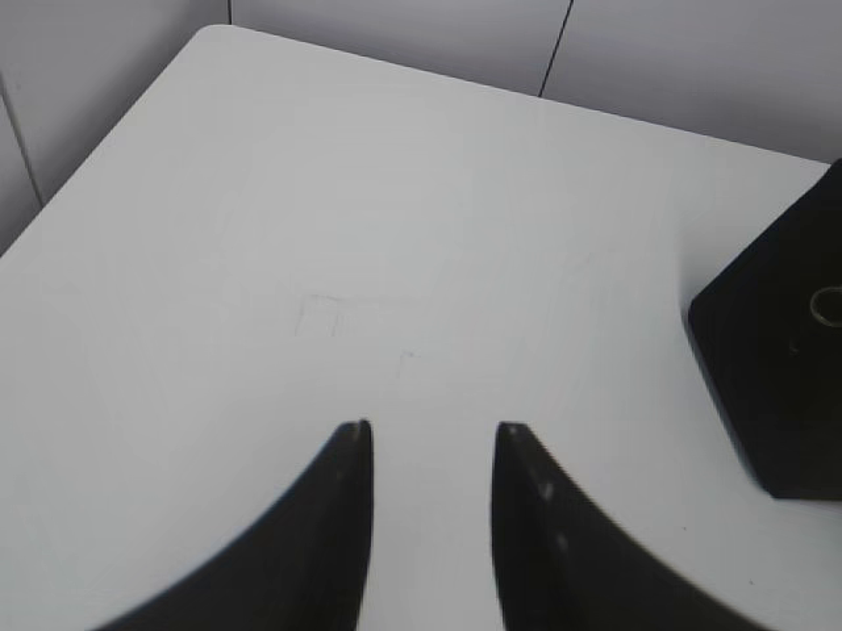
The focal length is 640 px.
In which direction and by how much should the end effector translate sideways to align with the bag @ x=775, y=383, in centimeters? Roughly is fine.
right 19 centimetres
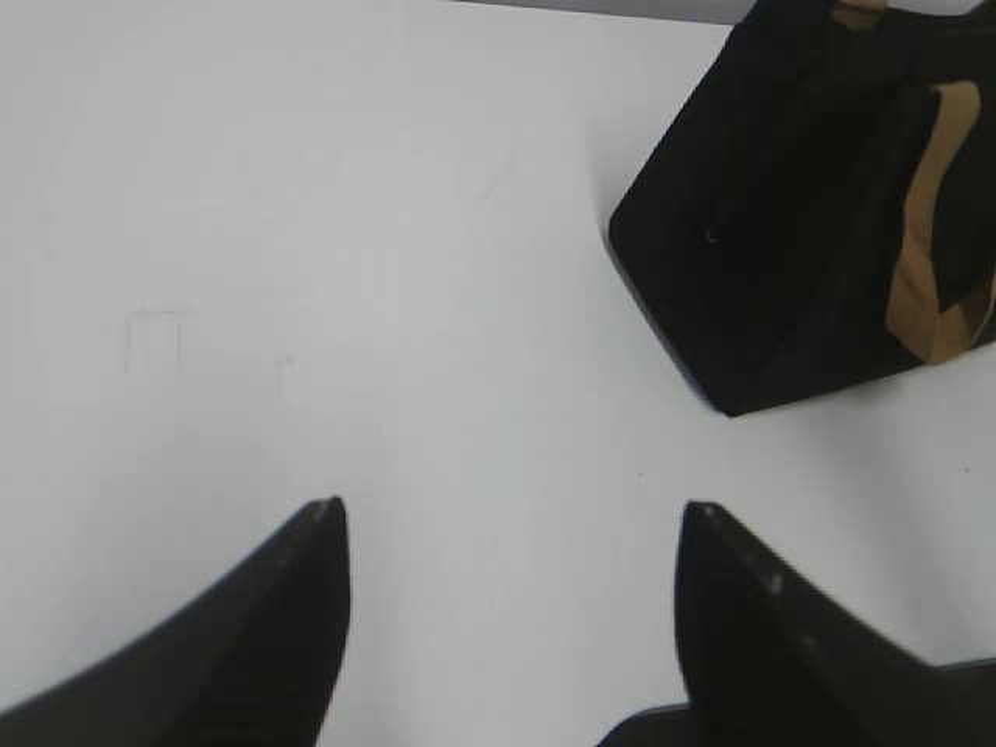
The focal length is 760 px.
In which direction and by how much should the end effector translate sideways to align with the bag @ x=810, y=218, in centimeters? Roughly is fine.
right 12 centimetres
